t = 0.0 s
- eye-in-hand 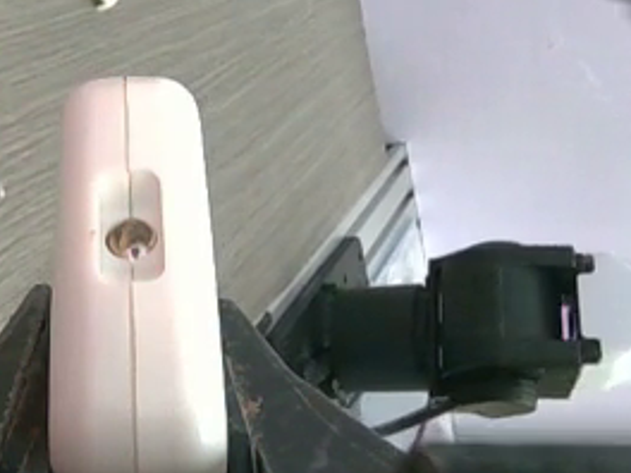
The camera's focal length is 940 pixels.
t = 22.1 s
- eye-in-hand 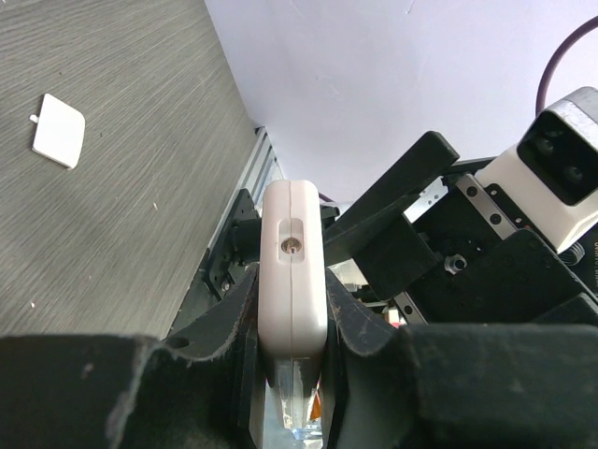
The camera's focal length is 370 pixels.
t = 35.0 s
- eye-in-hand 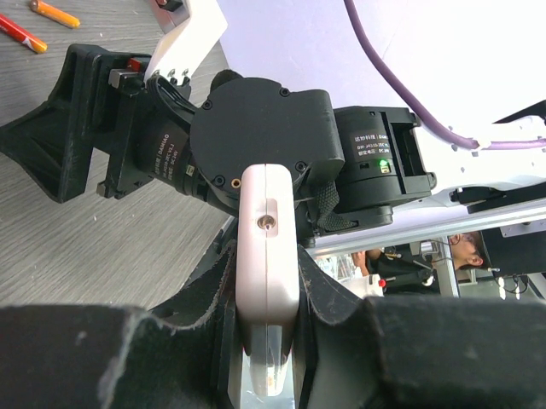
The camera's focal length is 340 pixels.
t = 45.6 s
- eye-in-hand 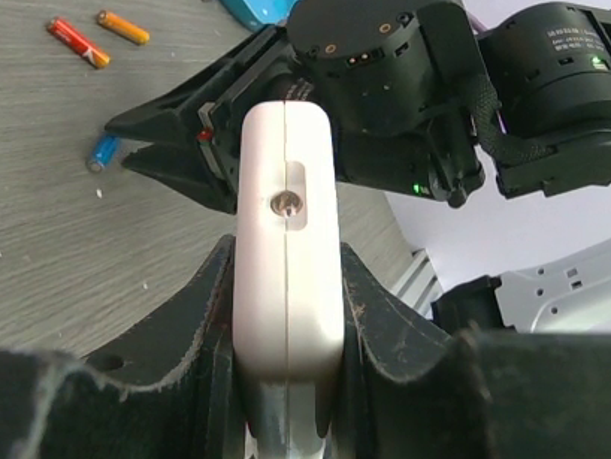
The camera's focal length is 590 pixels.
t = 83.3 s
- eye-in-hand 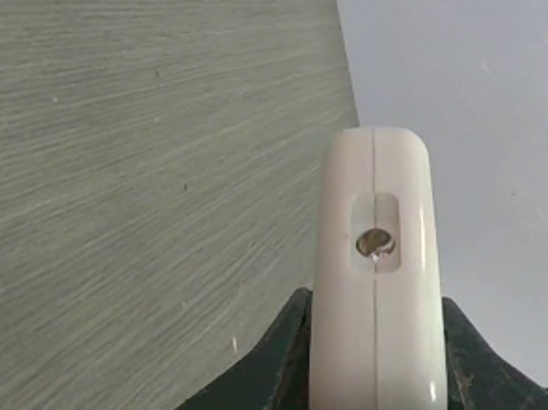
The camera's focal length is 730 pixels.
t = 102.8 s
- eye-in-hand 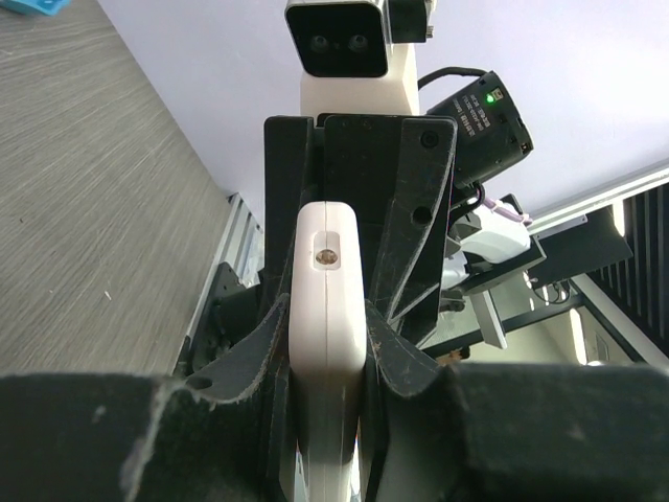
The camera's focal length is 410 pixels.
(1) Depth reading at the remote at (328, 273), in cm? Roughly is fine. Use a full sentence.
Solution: The distance between the lens and the remote at (328, 273) is 9 cm.
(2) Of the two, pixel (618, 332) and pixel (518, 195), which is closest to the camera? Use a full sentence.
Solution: Of pixel (618, 332) and pixel (518, 195), the one in front from the camera's view is pixel (518, 195).
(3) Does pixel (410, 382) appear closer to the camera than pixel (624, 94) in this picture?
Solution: Yes.
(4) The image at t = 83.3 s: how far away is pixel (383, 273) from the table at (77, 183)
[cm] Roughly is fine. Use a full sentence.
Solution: The table at (77, 183) and pixel (383, 273) are 21 cm apart.
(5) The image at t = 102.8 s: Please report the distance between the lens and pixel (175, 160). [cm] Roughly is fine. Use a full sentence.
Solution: Seen from the camera, pixel (175, 160) lies at a depth of 57 cm.
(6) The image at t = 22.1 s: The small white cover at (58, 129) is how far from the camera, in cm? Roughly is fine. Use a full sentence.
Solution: The estimated depth of the small white cover at (58, 129) from the camera is 27 cm.
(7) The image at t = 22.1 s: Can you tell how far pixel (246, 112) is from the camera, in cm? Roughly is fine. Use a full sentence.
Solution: Pixel (246, 112) is at a depth of 67 cm.
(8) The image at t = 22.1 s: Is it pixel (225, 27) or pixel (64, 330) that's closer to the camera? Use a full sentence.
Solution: Out of pixel (225, 27) and pixel (64, 330), closest to the camera is pixel (64, 330).
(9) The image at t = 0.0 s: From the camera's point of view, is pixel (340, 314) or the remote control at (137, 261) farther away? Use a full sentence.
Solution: Comparing pixel (340, 314) and the remote control at (137, 261), the more distant object is pixel (340, 314).
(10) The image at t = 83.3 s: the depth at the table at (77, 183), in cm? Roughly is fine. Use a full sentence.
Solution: The table at (77, 183) has a depth from the camera of 28 cm.
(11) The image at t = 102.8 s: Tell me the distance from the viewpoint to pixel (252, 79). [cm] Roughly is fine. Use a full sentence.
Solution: The photo places pixel (252, 79) at a depth of 63 cm.
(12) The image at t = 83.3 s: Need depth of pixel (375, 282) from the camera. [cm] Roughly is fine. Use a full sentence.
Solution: Seen from the camera, pixel (375, 282) lies at a depth of 9 cm.
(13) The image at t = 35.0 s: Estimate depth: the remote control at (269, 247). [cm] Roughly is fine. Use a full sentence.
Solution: The distance from the camera to the remote control at (269, 247) is 9 cm.
